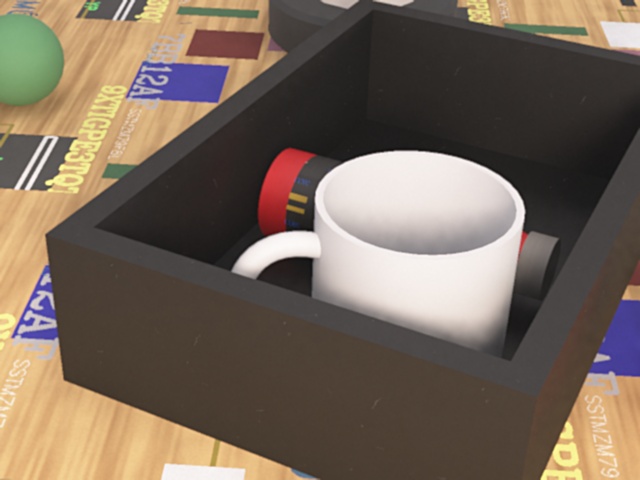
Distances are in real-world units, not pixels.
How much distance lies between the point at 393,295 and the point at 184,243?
13.4cm

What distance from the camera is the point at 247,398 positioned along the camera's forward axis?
418mm

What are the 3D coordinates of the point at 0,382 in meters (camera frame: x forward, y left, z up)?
(0.464, 0.137, -0.061)

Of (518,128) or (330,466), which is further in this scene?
(518,128)

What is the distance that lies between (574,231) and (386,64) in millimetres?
159

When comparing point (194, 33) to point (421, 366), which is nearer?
point (421, 366)

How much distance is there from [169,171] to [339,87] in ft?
0.58

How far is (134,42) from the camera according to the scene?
2.534 feet

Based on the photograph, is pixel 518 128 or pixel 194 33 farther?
pixel 194 33

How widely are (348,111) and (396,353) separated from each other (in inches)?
11.70

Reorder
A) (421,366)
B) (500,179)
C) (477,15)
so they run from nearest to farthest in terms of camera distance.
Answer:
(421,366), (500,179), (477,15)

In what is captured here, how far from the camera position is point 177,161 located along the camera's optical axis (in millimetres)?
477

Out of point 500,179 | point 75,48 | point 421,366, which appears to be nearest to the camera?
point 421,366

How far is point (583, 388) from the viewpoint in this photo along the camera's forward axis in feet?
1.55

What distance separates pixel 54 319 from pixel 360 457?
174 mm

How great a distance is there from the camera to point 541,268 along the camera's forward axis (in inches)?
19.23

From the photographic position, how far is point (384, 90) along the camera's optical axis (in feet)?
2.17

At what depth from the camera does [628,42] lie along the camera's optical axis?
802mm

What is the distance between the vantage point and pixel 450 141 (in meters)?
0.66

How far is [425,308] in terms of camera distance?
0.41 metres

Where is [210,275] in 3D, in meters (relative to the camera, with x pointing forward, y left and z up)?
(0.405, 0.041, -0.013)

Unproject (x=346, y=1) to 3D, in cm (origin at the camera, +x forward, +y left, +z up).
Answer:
(74.3, -1.8, 16.4)

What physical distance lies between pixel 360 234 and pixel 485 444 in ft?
0.44
